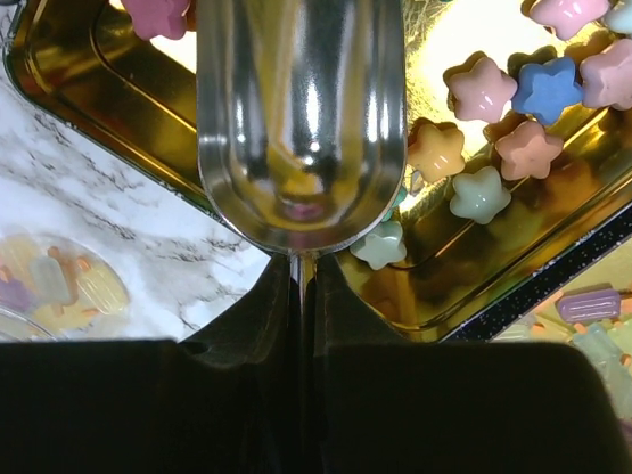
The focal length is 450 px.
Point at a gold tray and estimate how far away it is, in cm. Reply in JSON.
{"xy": [79, 63], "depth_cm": 16.0}
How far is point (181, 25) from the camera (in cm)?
15.5
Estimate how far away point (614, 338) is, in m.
0.22
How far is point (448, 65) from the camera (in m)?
0.17
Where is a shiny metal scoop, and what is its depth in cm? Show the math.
Position in the image: (302, 127)
Endpoints: (198, 91), (404, 91)
Apparent size = 404 − 198 = 206 px
Actual size ≈ 6.2 cm
Distance = focal length × actual size / apparent size = 450 × 6.2 / 206 = 13.5 cm
